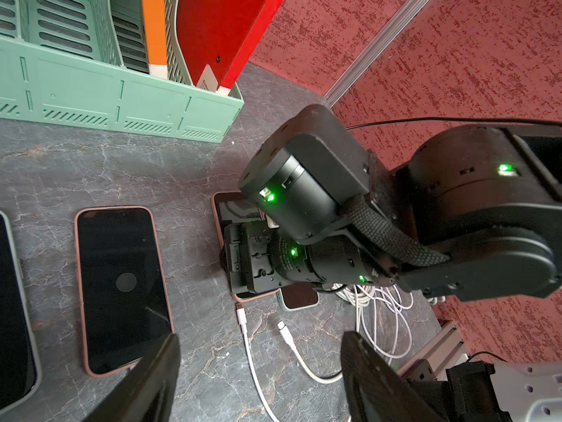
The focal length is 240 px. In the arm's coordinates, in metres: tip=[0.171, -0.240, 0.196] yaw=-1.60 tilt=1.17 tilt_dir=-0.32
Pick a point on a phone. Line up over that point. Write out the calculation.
Phone: at (125, 312)
Spot straight below the gripper: (150, 368)
Gap right in the picture ≈ -0.034 m
Gap up in the picture ≈ 0.041 m
Picture right, in the arm's axes = (cos(yaw), sin(yaw)) = (cos(-1.60), sin(-1.60)) = (-0.029, -1.000)
Picture up, in the arm's axes = (-sin(yaw), cos(yaw)) = (1.000, -0.029)
Move = gap right · picture right + gap up · picture up = -0.034 · (-0.029, -1.000) + 0.041 · (1.000, -0.029) = (0.042, 0.033) m
New position = tip + move = (0.171, -0.240) + (0.042, 0.033) = (0.213, -0.207) m
Length of the move = √(0.042² + 0.033²) = 0.053 m
Lined up before the move (within 0.02 m)? 0.053 ≥ 0.02, so no
